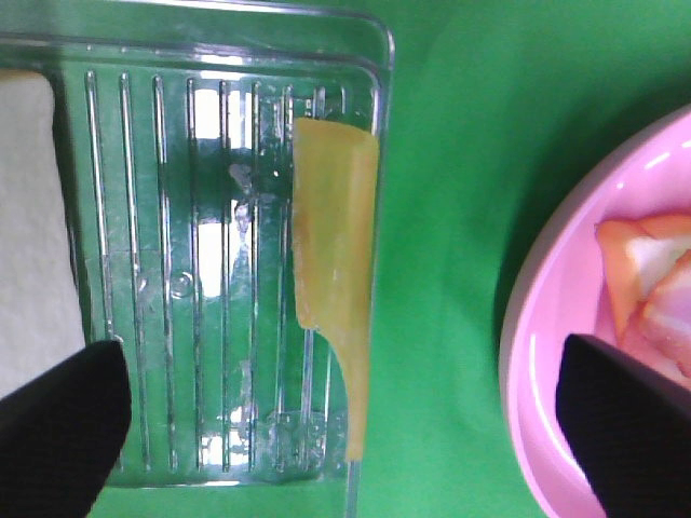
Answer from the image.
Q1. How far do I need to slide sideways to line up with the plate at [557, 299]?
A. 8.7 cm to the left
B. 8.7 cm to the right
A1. B

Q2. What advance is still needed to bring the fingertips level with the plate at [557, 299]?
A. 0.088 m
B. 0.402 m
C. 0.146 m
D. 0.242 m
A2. A

